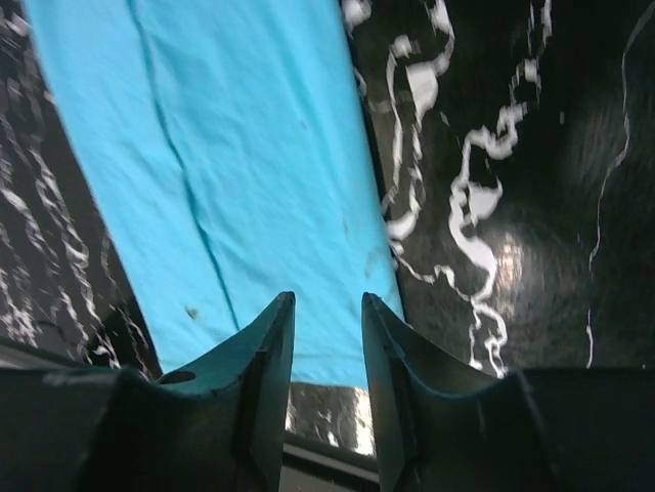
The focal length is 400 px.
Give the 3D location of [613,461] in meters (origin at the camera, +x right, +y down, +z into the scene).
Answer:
(0.021, 0.016, 0.030)

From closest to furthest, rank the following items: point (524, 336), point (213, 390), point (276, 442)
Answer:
1. point (213, 390)
2. point (276, 442)
3. point (524, 336)

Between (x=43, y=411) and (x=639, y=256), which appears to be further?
(x=639, y=256)

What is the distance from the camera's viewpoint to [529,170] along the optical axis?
7.19 inches

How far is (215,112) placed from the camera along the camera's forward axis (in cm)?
23.2

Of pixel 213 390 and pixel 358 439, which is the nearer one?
pixel 213 390

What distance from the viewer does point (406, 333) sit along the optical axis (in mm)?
103

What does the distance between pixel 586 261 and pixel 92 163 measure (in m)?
0.32

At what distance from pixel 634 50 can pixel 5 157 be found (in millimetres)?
433

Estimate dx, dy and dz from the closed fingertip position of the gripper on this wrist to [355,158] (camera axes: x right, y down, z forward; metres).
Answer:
(0.014, -0.067, 0.060)

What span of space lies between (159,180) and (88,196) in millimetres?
86

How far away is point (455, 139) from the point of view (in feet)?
0.62

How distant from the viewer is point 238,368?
0.08 metres

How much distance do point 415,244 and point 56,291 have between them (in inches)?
13.99

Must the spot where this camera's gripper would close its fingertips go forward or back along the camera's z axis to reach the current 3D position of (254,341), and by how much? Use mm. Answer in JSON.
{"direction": "back", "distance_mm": 52}

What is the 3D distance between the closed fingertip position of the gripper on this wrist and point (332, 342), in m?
0.12

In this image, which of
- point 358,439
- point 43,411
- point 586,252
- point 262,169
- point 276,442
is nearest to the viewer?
point 43,411

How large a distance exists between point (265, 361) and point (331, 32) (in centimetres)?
16.5

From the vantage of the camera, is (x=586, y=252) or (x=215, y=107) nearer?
(x=586, y=252)

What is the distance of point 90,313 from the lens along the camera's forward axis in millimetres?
374

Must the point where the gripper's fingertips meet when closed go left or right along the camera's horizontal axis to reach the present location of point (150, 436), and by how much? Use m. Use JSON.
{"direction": "left", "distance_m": 0.017}

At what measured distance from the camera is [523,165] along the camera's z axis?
183 millimetres

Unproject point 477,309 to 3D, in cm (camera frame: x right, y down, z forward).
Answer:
(8.0, 3.2, 21.8)

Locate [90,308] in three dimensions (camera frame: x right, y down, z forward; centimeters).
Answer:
(-22.5, 5.4, 37.1)

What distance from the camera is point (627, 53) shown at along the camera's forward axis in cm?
15.4

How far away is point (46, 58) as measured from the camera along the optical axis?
0.27 metres

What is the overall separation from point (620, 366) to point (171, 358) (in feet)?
1.04
